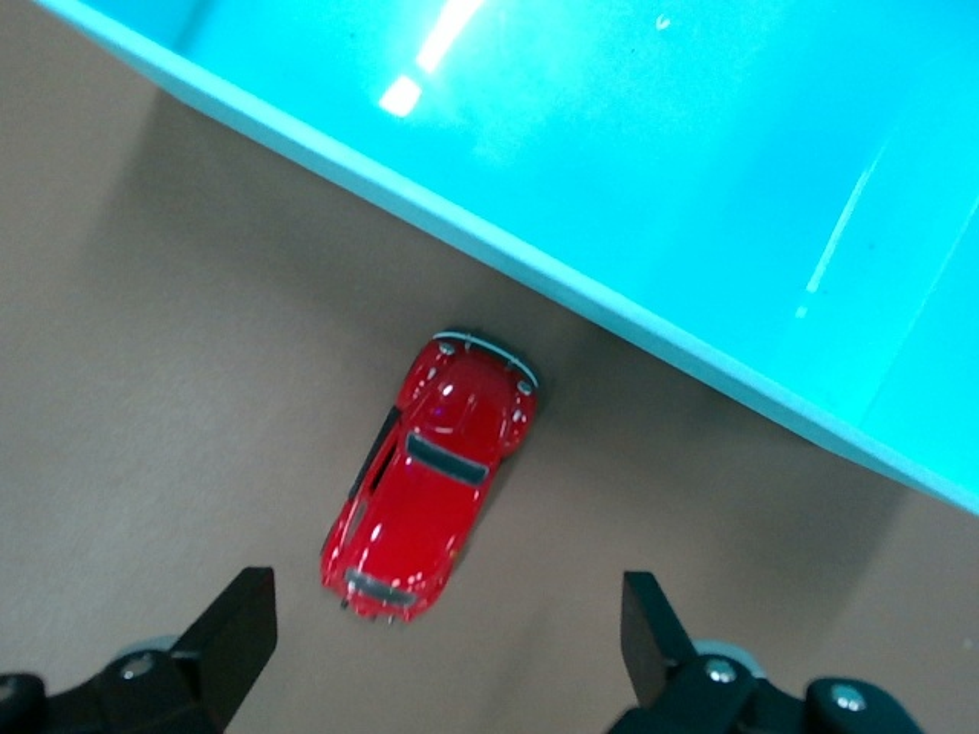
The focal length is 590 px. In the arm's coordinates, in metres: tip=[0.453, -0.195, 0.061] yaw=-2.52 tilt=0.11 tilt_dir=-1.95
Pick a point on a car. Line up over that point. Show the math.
Car: pixel (464, 412)
Where the gripper would land: (449, 540)
Error right in the image: about 0.006 m
Error up in the image: about 0.043 m
Image right, in the arm's axes = (cos(yaw), sin(yaw)) = (cos(-2.52), sin(-2.52)) = (-0.813, -0.582)
Image up, in the arm's axes = (-sin(yaw), cos(yaw)) = (0.582, -0.813)
Move = error right * image right + error up * image up = 0.006 * (-0.813, -0.582) + 0.043 * (0.582, -0.813) = (0.020, -0.038) m
New position = tip + move = (0.453, -0.195) + (0.020, -0.038) = (0.473, -0.233) m
Distance to move = sqrt(0.020^2 + (-0.038)^2) = 0.043 m
Lined up before the move (within 0.02 m)? 0.043 >= 0.02, so no
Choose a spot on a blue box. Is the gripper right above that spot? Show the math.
Blue box: pixel (739, 182)
Where the gripper would land: (449, 540)
Error right in the image: about 0.119 m
Error up in the image: about 0.128 m
Image right, in the arm's axes = (cos(yaw), sin(yaw)) = (cos(-2.52), sin(-2.52)) = (-0.813, -0.582)
Image up, in the arm's axes = (-sin(yaw), cos(yaw)) = (0.582, -0.813)
Move = error right * image right + error up * image up = 0.119 * (-0.813, -0.582) + 0.128 * (0.582, -0.813) = (-0.022, -0.173) m
New position = tip + move = (0.453, -0.195) + (-0.022, -0.173) = (0.431, -0.368) m
Distance to move = sqrt((-0.022)^2 + (-0.173)^2) = 0.174 m
Lined up (within 0.02 m)? 0.174 >= 0.02, so no
